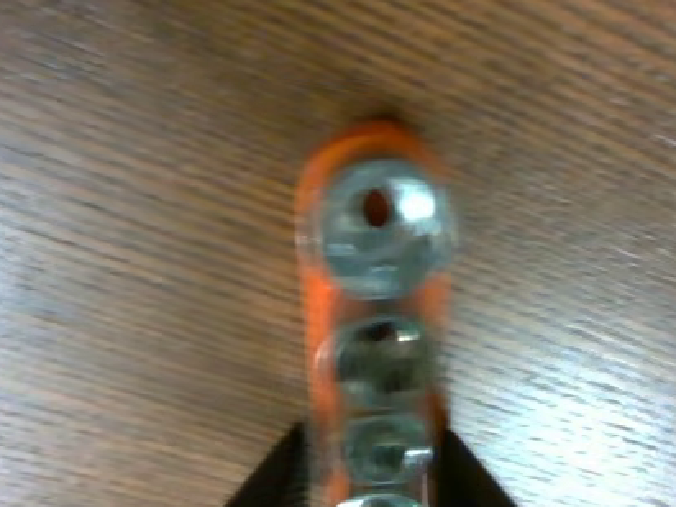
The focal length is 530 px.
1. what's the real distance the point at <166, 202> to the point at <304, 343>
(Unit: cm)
Approximately 3.0 cm.
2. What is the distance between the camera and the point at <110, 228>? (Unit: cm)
The depth is 8.1 cm.
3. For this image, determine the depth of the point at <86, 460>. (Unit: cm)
It's about 9.8 cm away.
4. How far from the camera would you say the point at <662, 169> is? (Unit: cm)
Around 7.4 cm.
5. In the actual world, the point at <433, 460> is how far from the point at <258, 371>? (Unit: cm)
~3.2 cm
